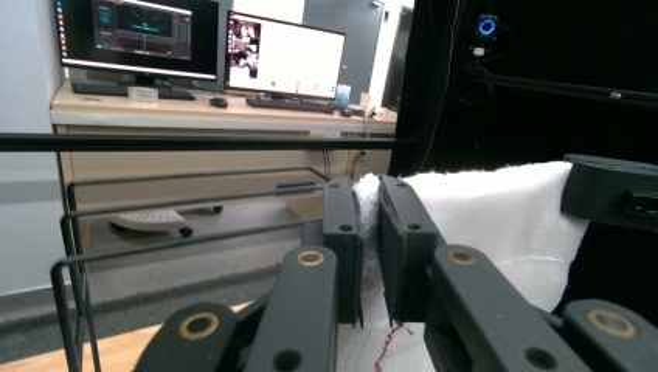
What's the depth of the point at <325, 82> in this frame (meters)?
Its depth is about 1.88 m.
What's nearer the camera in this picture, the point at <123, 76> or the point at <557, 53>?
It looks like the point at <557, 53> is nearer.
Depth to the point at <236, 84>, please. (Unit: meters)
Close to 1.69 m.
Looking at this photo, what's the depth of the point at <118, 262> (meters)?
I'd say 1.51 m.
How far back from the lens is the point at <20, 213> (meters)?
I'd estimate 1.09 m.
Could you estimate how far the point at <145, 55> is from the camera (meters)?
It's about 1.46 m away.
